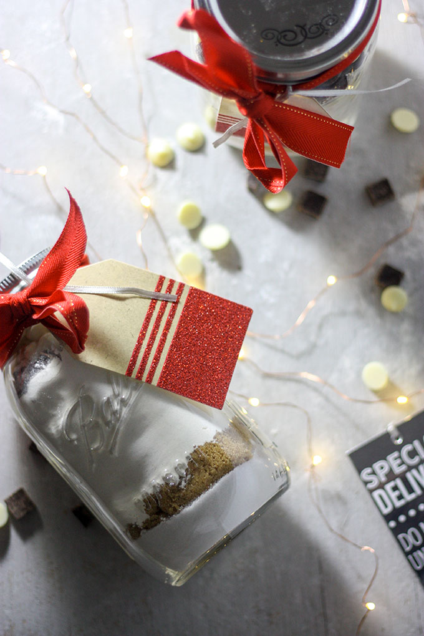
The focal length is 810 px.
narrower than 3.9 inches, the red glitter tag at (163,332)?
yes
